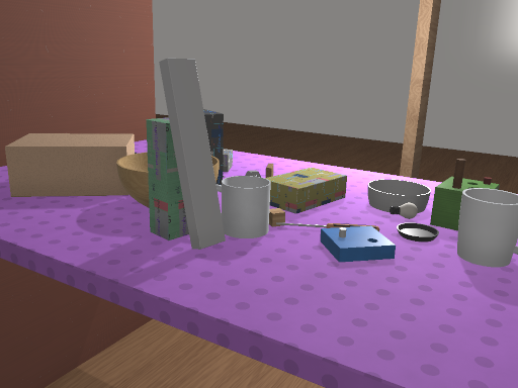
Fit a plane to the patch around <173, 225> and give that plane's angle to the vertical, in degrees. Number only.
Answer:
0
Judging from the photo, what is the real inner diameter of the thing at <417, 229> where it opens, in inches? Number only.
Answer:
2.3
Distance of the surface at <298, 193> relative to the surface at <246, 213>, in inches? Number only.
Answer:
5.8
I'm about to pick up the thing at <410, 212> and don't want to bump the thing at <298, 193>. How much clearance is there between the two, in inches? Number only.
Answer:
4.4
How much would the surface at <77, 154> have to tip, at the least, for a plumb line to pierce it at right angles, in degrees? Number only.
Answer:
90
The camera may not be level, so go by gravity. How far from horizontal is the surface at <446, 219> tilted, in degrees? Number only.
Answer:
90
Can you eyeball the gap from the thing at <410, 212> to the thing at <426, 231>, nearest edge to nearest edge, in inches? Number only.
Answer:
1.4
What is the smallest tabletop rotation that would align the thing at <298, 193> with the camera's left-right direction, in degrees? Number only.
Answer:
46
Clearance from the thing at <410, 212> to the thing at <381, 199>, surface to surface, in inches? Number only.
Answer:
0.2
